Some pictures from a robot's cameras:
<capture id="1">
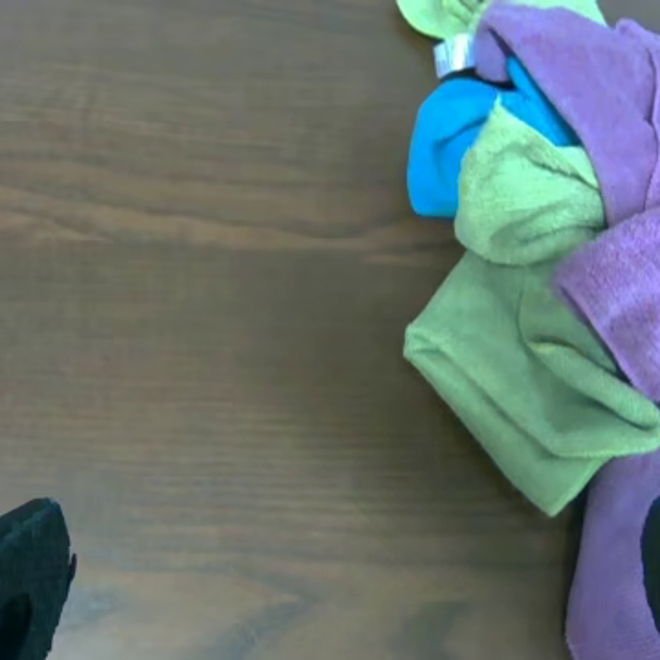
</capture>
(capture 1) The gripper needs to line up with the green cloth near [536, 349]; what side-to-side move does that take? right 9.9 cm
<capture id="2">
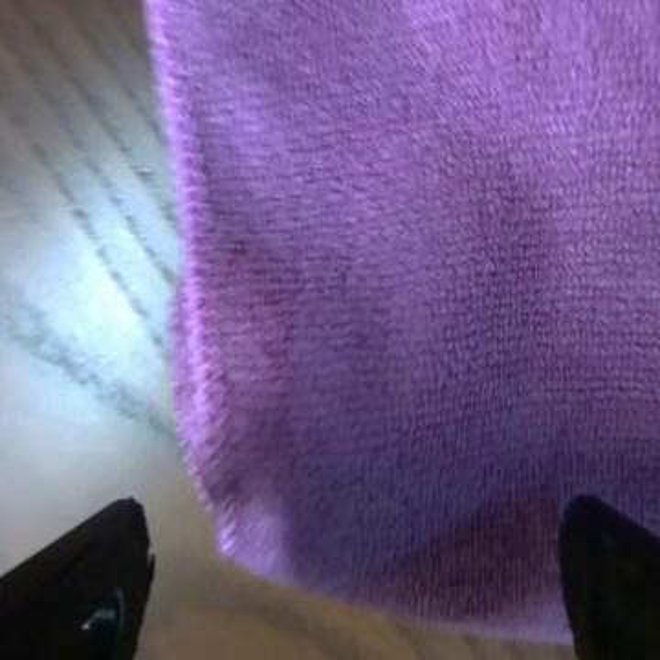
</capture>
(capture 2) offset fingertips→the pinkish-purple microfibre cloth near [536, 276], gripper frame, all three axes right 3.3 cm, then up 3.6 cm, then forward 2.6 cm
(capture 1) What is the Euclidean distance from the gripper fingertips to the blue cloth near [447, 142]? 30.4 cm
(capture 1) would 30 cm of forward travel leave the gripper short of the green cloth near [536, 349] no
